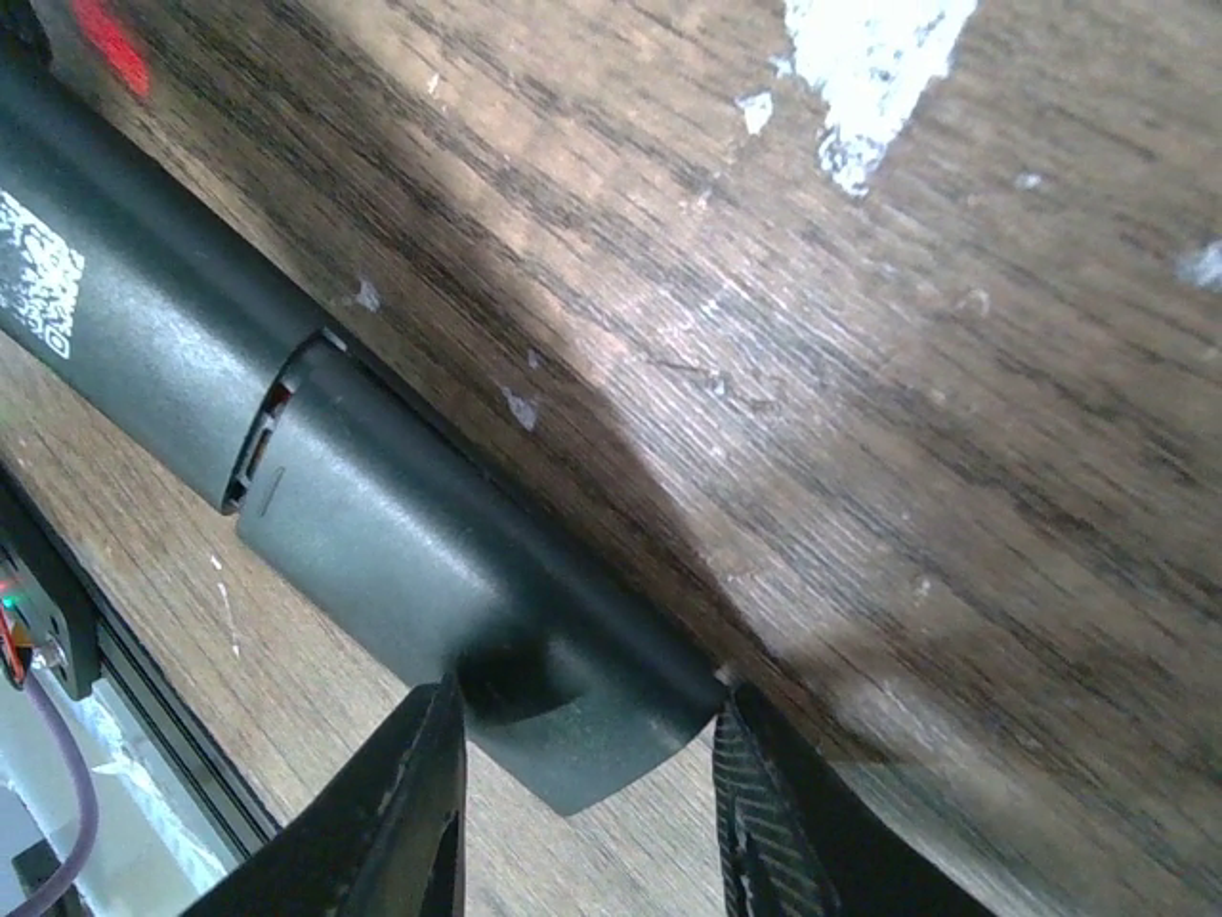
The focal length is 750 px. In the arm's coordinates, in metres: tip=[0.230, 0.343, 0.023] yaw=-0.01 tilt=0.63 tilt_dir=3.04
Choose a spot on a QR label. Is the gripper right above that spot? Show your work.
QR label: at (41, 268)
Spot straight below the gripper: (619, 727)
Error right in the picture ≈ -0.066 m
Error up in the picture ≈ 0.055 m
Picture right, in the arm's axes = (cos(yaw), sin(yaw)) = (cos(-0.01), sin(-0.01)) = (1.000, -0.010)
Picture up, in the arm's axes = (-sin(yaw), cos(yaw)) = (0.010, 1.000)
Move = error right × picture right + error up × picture up = -0.066 × (1.000, -0.010) + 0.055 × (0.010, 1.000) = (-0.065, 0.056) m
Goal = tip + move = (0.230, 0.343) + (-0.065, 0.056) = (0.165, 0.399) m
Distance to move = √((-0.065)² + 0.056²) = 0.086 m
Lined up (within 0.02 m)? 0.086 ≥ 0.02, so no
